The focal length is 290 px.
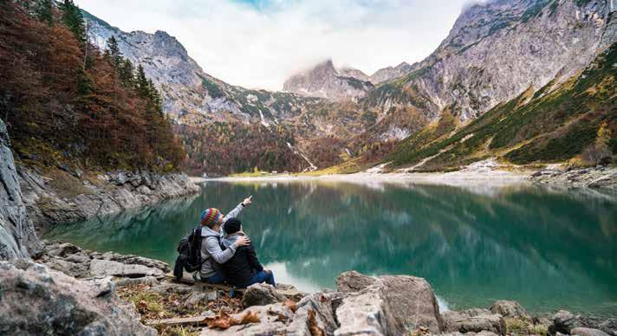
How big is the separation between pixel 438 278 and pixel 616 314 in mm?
8250

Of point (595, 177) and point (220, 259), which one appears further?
point (595, 177)

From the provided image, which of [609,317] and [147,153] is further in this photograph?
[147,153]

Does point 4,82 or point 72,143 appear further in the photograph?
point 72,143

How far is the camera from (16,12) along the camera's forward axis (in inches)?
1155

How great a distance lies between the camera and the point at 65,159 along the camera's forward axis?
34156mm

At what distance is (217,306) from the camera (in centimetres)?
801

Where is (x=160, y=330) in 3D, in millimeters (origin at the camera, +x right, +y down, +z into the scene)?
(-2838, 3121, 5590)

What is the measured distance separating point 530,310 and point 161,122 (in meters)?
69.5

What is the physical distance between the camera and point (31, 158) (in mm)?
28938

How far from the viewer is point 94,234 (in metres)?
26.2

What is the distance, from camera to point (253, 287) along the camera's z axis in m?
7.50

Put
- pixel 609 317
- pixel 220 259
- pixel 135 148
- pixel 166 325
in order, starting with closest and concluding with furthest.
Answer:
1. pixel 166 325
2. pixel 220 259
3. pixel 609 317
4. pixel 135 148

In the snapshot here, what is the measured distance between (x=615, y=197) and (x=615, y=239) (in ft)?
92.6

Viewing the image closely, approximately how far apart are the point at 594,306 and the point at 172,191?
63.5m

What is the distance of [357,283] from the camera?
35.3 feet

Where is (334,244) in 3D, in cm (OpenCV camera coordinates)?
(279, 808, 3067)

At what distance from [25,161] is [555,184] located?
100433 mm

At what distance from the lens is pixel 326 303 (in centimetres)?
503

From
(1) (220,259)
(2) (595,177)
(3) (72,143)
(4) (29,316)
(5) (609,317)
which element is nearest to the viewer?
(4) (29,316)

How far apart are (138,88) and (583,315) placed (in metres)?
72.0

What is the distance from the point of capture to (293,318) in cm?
463

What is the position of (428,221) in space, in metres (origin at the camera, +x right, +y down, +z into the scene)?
(15.94, 7.08, 38.66)
